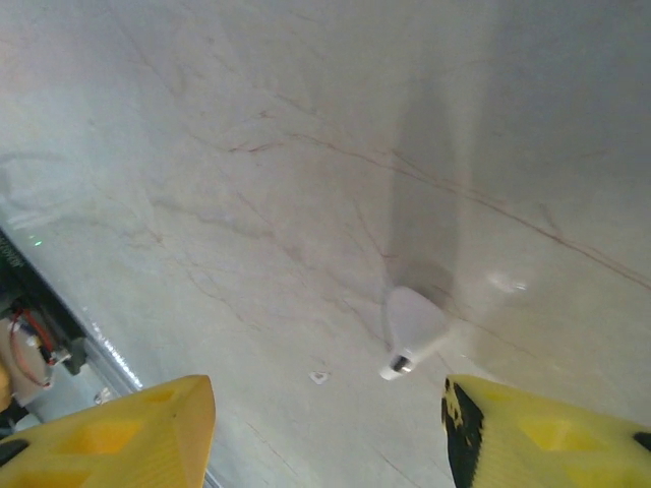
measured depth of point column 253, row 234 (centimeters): 13
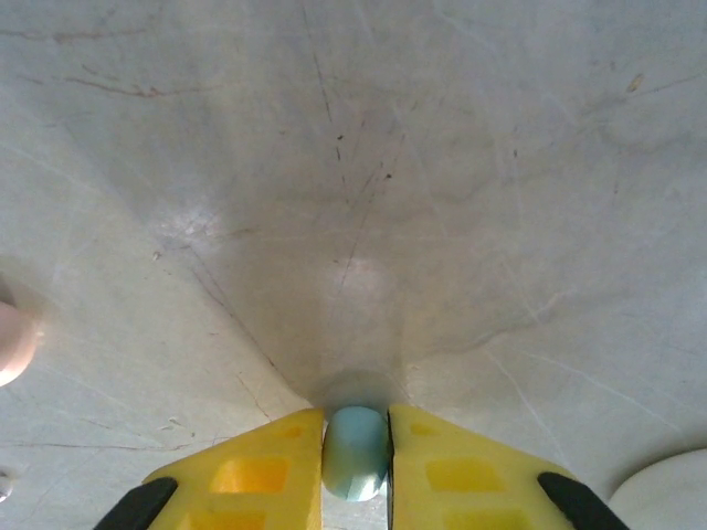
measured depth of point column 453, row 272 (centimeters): 7
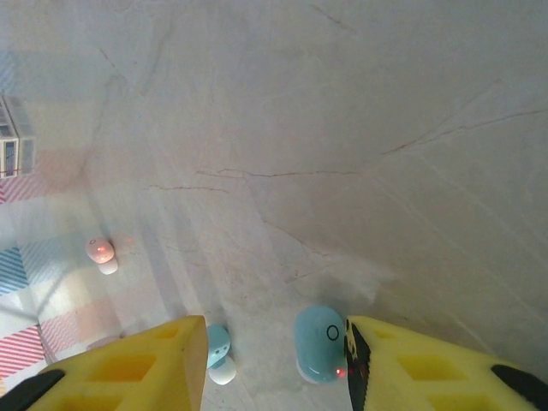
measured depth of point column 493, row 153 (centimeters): 7
